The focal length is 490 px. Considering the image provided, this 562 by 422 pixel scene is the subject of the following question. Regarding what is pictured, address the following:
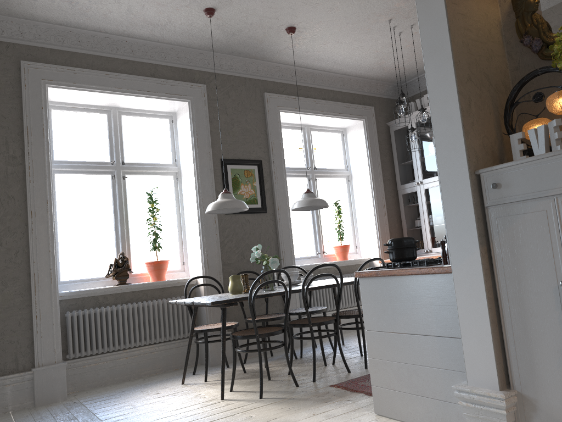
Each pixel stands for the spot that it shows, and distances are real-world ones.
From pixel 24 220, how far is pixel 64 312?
913 millimetres

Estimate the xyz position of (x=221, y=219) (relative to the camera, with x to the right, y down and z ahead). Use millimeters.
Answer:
(-867, 92, 5233)

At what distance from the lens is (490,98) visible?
2.46 m

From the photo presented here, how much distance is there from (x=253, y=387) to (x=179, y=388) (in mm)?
694

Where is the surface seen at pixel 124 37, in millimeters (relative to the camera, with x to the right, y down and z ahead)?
(-1729, -1690, 4730)

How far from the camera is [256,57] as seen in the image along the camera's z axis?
5549 mm

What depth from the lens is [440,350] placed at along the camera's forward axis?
8.20 ft

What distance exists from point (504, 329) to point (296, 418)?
56.5 inches

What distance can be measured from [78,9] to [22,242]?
2053 millimetres

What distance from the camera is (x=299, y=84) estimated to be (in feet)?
20.0

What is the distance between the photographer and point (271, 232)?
5.57 metres

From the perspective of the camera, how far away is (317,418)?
2.95 m

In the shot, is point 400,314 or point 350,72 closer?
point 400,314

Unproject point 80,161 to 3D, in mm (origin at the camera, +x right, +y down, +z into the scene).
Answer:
(-2222, -493, 4874)

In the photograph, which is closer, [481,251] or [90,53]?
[481,251]

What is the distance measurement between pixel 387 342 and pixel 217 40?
3624mm

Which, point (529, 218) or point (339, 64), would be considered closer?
point (529, 218)

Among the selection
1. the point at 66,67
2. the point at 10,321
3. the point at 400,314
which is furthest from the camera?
the point at 66,67

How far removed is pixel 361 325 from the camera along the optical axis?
4.19 metres

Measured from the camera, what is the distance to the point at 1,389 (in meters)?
3.90

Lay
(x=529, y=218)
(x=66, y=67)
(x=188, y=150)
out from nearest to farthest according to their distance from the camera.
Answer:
(x=529, y=218) < (x=66, y=67) < (x=188, y=150)

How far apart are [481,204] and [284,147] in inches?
339

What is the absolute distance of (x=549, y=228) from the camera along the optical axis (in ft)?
6.60
